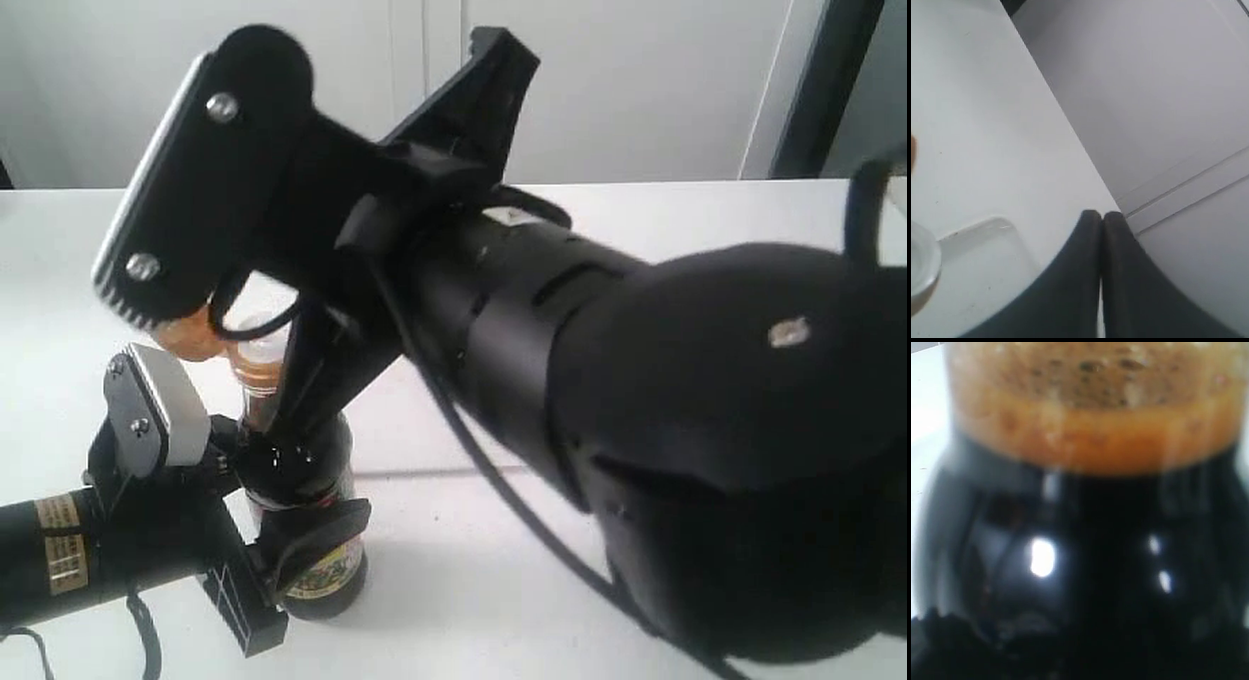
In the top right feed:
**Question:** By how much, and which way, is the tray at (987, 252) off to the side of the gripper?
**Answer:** For the tray at (987, 252): 13.1 cm to the left.

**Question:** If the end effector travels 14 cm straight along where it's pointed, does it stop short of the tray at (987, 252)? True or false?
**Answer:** true

